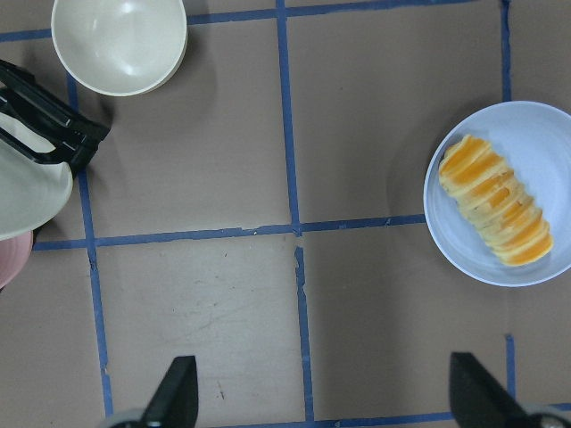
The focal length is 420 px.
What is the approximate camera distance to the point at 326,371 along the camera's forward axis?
19.80 inches

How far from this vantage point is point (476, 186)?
44.7 cm

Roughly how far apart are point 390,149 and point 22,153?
14.99 inches

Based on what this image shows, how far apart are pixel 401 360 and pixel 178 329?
26.8 centimetres

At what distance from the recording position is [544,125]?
0.459 meters

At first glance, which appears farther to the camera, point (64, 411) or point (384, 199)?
point (64, 411)

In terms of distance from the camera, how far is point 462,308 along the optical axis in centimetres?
49.1

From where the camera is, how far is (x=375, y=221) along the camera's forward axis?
481mm

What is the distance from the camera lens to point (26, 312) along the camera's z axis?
0.498m

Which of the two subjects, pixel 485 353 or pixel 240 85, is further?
pixel 485 353

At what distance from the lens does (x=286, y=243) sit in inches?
19.10

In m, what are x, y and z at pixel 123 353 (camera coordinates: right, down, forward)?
(-0.204, 0.169, 0.502)

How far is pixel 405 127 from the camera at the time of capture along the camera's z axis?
0.467m

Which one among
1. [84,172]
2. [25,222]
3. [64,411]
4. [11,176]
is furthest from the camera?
[64,411]

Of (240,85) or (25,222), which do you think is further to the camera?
(240,85)

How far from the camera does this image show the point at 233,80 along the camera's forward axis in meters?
0.462

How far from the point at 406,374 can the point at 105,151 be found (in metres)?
0.440

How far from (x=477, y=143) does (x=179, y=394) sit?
1.399 ft

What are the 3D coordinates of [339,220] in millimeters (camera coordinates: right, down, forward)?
(54, 9, 482)

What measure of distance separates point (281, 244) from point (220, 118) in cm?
15.9

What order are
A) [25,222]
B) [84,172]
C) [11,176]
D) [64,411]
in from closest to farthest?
[25,222] → [11,176] → [84,172] → [64,411]

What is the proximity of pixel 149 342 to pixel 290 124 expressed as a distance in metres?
0.308

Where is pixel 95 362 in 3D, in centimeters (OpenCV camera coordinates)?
(-23.9, 18.1, 50.3)
